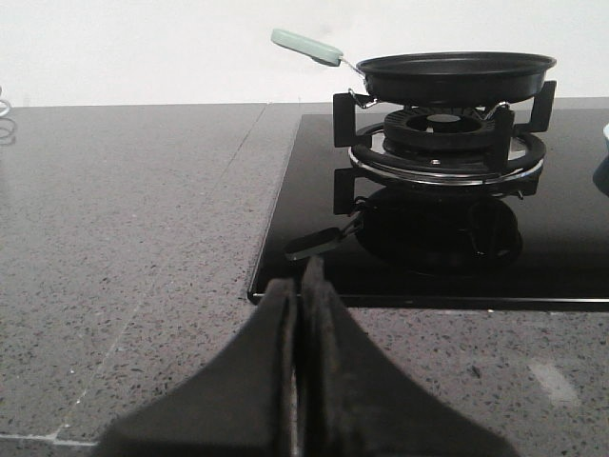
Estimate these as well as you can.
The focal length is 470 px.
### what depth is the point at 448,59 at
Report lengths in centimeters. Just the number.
49.0

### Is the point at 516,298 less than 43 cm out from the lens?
yep

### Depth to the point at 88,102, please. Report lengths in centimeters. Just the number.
73.0

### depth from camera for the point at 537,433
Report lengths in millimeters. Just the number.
175

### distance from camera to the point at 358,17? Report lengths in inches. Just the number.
26.0

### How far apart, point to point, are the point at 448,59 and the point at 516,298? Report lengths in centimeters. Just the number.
32.2

